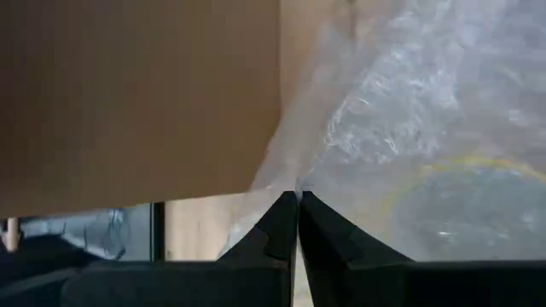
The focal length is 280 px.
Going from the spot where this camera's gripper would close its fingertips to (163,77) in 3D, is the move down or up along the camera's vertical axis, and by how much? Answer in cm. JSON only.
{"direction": "up", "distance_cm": 7.9}

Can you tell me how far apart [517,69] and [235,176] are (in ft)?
0.777

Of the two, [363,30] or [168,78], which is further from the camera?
[363,30]

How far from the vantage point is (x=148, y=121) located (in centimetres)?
20.5

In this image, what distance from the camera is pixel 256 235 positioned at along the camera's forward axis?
0.223ft

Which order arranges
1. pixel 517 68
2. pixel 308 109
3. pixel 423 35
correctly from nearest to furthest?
pixel 517 68 → pixel 423 35 → pixel 308 109

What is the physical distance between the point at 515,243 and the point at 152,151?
270mm

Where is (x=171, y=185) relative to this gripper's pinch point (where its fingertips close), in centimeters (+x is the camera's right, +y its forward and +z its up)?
(-9.5, 11.6, -0.5)

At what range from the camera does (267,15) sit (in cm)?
30.2

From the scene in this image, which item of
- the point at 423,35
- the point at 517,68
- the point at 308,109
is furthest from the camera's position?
the point at 308,109

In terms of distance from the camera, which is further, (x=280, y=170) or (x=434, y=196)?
(x=280, y=170)

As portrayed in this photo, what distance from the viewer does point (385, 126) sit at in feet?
0.815

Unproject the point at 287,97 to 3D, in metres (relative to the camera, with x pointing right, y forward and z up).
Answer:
(0.014, 0.318, 0.067)

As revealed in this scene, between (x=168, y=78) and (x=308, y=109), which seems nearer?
(x=168, y=78)

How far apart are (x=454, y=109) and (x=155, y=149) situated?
0.235 m

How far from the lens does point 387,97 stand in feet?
0.812

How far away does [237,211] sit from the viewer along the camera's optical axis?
36.2 cm

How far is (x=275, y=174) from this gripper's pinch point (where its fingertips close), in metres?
0.207

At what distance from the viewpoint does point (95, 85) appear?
0.592 feet

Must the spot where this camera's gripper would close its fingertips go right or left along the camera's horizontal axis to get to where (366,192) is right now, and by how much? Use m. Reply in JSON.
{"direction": "right", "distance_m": 0.075}

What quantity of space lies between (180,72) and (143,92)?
34 mm

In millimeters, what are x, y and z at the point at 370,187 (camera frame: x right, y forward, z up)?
(88, 255, -29)

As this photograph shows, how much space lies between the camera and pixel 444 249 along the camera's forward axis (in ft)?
0.712

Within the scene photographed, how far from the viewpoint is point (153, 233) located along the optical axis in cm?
47.6

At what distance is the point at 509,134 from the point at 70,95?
297 mm

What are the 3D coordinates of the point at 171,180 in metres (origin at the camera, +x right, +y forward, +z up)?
(-0.085, 0.224, -0.020)

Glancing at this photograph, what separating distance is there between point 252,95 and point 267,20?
0.094 m
